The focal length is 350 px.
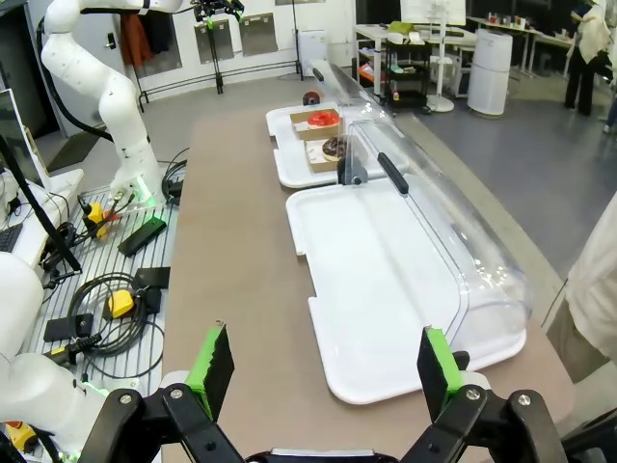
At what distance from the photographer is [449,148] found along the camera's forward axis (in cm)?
257.3

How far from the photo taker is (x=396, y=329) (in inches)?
19.45

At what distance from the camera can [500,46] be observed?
101.42 inches

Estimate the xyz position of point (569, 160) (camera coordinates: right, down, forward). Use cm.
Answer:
(226.9, -68.8, 239.3)

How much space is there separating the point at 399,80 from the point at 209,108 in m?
1.964

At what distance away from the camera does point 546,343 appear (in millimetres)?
444

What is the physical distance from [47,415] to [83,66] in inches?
34.11

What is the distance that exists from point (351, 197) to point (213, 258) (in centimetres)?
30.7

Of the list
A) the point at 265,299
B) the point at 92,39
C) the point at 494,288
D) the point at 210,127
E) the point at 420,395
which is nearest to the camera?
the point at 494,288

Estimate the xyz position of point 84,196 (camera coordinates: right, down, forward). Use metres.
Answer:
(-0.845, -0.162, 1.120)

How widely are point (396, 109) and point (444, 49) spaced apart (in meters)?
0.882

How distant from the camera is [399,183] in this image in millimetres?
435

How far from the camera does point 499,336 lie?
436 mm

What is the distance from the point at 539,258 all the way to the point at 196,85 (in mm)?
4101

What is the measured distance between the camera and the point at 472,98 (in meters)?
3.112

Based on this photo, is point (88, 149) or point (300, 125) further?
point (88, 149)

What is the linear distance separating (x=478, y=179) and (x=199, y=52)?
3457 millimetres

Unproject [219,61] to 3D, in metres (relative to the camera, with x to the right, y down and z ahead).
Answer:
(-1.104, -2.192, 3.822)

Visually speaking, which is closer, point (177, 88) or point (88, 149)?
point (88, 149)

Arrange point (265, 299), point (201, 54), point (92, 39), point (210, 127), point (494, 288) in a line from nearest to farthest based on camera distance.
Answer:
point (494, 288), point (265, 299), point (210, 127), point (92, 39), point (201, 54)

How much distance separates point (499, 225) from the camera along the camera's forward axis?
188.8 centimetres

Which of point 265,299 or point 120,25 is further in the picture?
point 120,25

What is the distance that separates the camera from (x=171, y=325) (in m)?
0.535
